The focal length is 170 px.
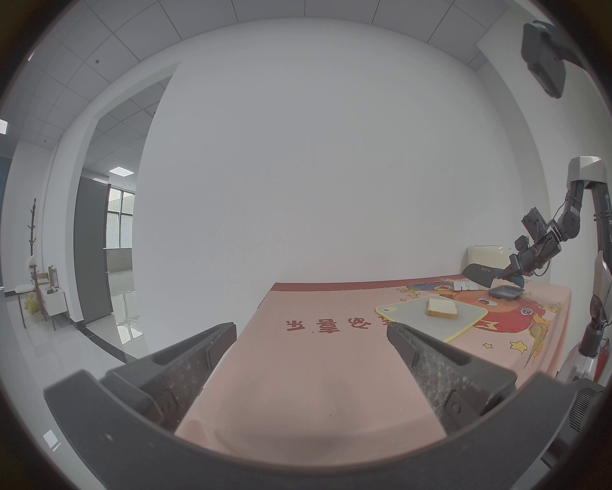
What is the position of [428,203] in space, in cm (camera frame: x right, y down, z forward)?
(60.0, -20.8, 70.8)

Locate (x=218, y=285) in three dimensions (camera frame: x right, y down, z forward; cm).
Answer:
(-39.8, 17.9, 67.1)

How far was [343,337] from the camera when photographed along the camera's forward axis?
0.28 meters

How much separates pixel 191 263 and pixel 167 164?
536 mm

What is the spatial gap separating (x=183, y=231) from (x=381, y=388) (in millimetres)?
871

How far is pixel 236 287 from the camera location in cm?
67.4

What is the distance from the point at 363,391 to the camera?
149mm

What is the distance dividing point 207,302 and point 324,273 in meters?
0.55

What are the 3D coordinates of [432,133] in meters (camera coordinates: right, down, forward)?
(0.682, -0.621, 0.678)

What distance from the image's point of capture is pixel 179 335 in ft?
2.19

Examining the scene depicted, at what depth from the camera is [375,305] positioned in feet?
1.38

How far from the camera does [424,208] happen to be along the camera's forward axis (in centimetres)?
70.7

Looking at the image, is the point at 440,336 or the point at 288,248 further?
the point at 288,248

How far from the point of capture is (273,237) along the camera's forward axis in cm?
67.8

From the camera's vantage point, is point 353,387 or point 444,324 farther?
point 444,324

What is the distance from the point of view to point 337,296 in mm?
516

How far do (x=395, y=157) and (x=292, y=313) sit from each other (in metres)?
0.80

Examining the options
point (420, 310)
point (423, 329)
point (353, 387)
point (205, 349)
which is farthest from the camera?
point (420, 310)

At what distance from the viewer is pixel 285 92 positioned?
2.109 feet

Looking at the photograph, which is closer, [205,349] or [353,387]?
[205,349]

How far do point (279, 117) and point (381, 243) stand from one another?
29.32 inches

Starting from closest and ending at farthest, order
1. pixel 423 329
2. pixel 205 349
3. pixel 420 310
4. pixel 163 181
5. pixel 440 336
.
pixel 205 349, pixel 440 336, pixel 423 329, pixel 420 310, pixel 163 181

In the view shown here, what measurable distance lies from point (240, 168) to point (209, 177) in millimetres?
155
